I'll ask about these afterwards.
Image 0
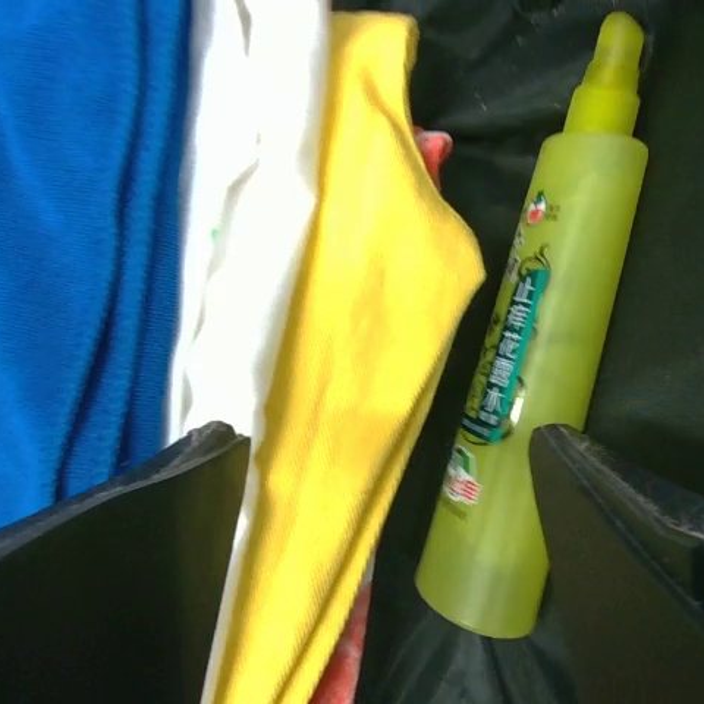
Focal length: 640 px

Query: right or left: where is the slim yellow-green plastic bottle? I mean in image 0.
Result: right
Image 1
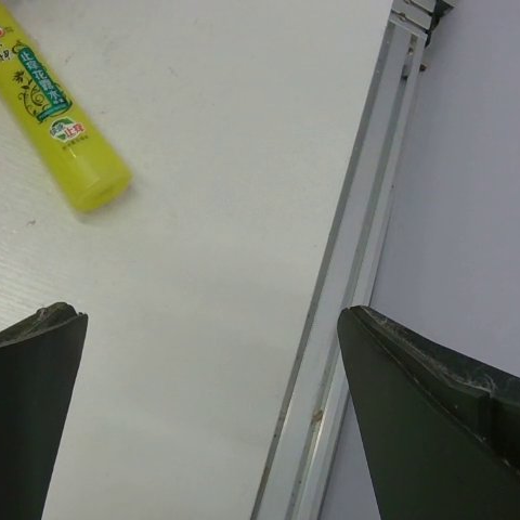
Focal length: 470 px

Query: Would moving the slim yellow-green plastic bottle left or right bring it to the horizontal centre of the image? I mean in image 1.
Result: right
